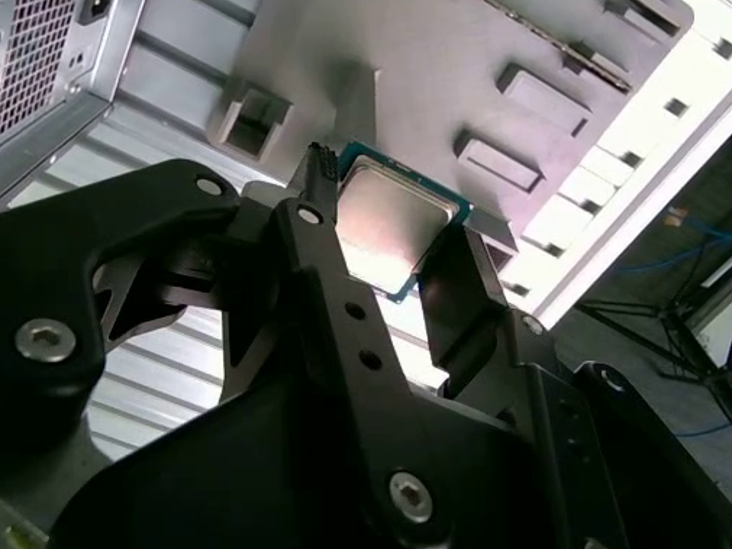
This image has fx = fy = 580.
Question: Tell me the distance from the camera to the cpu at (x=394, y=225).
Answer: 15.2 cm

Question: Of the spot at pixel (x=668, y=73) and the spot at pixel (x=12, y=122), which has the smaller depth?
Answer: the spot at pixel (x=12, y=122)

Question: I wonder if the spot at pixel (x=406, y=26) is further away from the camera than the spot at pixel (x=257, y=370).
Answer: yes

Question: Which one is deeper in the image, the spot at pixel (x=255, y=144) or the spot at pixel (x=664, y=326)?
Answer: the spot at pixel (x=664, y=326)

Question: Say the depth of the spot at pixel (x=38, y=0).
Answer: 22.1 cm

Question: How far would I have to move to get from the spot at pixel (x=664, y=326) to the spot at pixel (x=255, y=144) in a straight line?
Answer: 129.4 cm

